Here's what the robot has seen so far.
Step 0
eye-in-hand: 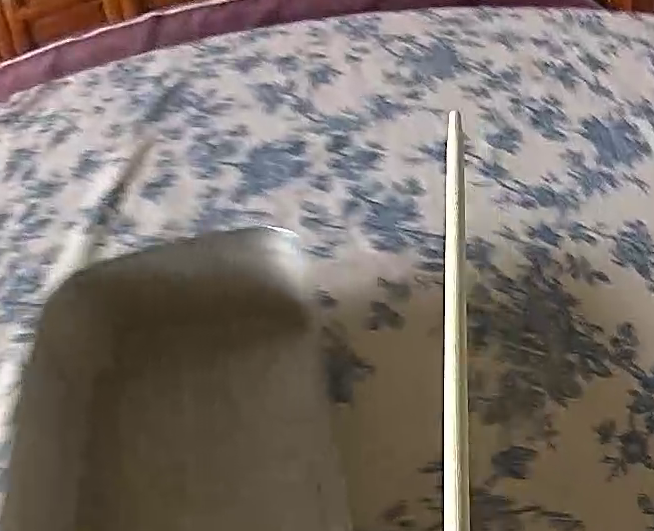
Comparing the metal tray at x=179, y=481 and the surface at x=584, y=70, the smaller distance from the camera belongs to the metal tray at x=179, y=481.
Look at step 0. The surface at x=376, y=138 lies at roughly 41 centimetres from the camera.
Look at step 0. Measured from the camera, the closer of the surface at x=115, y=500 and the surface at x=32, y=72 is the surface at x=115, y=500.
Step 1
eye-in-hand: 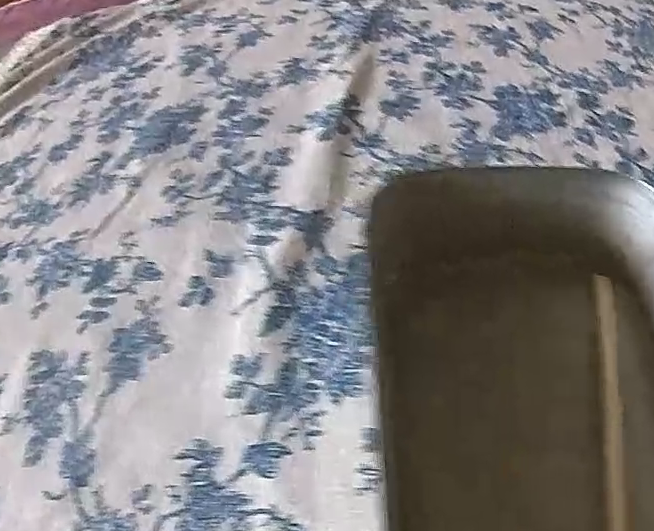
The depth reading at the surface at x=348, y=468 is 21 centimetres.
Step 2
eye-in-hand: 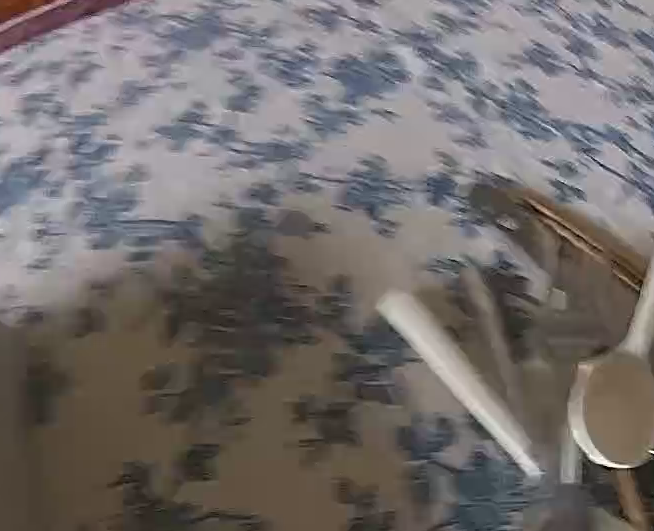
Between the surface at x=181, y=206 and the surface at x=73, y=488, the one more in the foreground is the surface at x=73, y=488.
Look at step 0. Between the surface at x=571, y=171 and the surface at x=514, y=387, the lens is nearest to the surface at x=514, y=387.
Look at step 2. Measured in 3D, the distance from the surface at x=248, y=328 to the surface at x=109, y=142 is 19 centimetres.
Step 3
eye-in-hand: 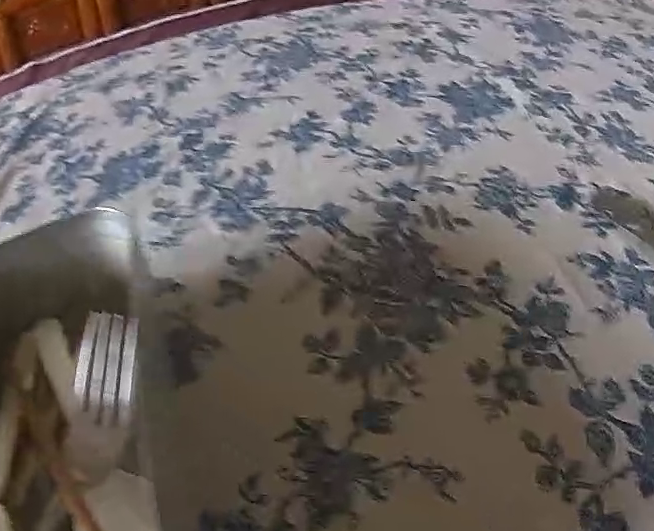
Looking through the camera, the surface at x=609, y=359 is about 21 centimetres away.
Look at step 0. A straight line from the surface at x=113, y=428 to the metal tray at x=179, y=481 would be 5 centimetres long.
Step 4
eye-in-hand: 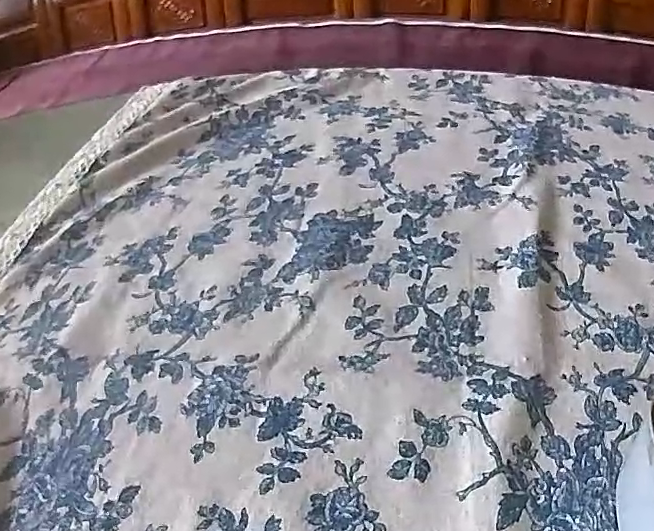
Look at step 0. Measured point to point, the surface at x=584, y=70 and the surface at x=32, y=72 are 96 centimetres apart.
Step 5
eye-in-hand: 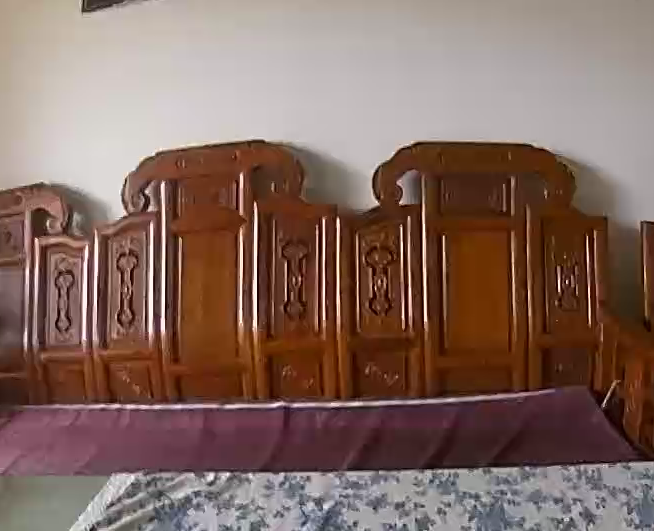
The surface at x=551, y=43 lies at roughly 150 centimetres from the camera.
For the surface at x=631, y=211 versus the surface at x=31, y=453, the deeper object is the surface at x=631, y=211.
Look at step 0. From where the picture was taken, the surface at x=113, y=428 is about 26 centimetres away.
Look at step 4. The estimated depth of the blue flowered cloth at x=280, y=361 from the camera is 29 centimetres.
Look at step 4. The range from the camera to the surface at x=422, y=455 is 24 centimetres.
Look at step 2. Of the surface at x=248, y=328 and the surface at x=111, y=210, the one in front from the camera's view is the surface at x=248, y=328.
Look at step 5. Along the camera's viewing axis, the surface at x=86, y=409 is 157 centimetres out.
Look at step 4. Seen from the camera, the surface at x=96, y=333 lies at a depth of 32 centimetres.
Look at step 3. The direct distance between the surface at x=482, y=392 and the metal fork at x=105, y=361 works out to 13 centimetres.
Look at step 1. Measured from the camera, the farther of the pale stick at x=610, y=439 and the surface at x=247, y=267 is the surface at x=247, y=267.
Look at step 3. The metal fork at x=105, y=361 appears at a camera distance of 20 centimetres.
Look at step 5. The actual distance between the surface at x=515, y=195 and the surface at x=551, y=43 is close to 44 centimetres.
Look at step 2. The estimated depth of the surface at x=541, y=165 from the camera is 30 centimetres.
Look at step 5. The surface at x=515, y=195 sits 152 centimetres from the camera.
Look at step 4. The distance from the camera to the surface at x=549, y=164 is 41 centimetres.
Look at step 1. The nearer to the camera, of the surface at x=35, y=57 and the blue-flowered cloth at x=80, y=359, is the blue-flowered cloth at x=80, y=359.
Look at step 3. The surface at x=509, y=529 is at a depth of 17 centimetres.
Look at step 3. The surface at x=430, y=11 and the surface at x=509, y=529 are 52 centimetres apart.
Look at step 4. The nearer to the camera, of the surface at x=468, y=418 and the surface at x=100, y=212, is the surface at x=468, y=418.
